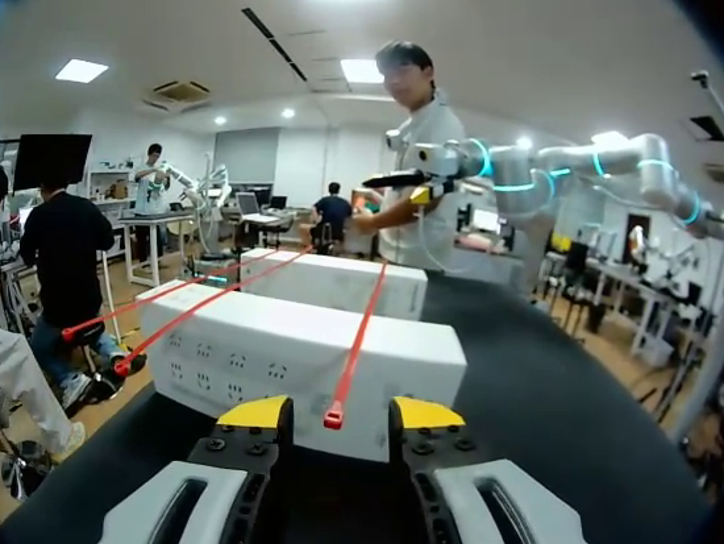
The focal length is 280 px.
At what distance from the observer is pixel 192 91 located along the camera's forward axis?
9.450 feet

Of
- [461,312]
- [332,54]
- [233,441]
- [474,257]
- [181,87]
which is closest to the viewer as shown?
[233,441]

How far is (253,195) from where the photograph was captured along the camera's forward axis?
2600mm

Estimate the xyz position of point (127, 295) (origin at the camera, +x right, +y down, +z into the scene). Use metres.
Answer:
(-2.408, 0.227, 2.115)

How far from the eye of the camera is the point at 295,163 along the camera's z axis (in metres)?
5.157

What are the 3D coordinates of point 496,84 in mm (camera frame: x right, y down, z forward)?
(1647, -2232, 2496)

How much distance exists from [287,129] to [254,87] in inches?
71.77

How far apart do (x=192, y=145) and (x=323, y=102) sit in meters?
3.052

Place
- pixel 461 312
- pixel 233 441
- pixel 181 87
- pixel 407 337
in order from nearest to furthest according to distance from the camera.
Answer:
pixel 233 441 < pixel 407 337 < pixel 461 312 < pixel 181 87

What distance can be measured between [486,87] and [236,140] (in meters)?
4.865

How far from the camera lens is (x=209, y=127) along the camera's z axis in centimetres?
448.4

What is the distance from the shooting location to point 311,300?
15.93 inches

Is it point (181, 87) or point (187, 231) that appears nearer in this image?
point (181, 87)

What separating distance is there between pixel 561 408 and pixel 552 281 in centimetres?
410.2

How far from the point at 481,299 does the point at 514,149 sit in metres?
0.390

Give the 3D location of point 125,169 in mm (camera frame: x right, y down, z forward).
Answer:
(-3717, -1694, 3024)

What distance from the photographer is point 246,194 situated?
2.488m

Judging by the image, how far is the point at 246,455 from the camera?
6.4cm

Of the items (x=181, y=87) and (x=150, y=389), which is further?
(x=181, y=87)

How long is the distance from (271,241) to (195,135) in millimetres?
3207

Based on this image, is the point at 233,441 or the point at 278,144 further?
the point at 278,144

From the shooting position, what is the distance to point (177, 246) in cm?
416.6

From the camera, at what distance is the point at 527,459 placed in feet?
0.630
